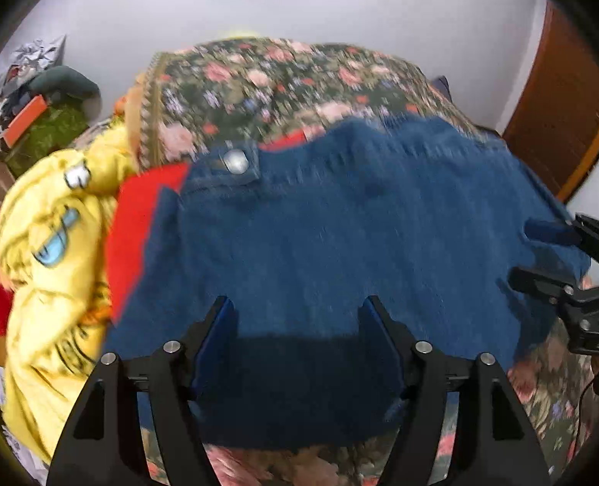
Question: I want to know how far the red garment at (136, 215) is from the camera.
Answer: I'd say 18.1cm.

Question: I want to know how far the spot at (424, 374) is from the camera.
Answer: 5.7cm from the camera.

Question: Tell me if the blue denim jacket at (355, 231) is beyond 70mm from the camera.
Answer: Yes

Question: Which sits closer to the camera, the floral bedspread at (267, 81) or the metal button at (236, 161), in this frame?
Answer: The metal button is closest.

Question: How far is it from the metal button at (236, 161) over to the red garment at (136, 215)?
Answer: I get 11.4cm.

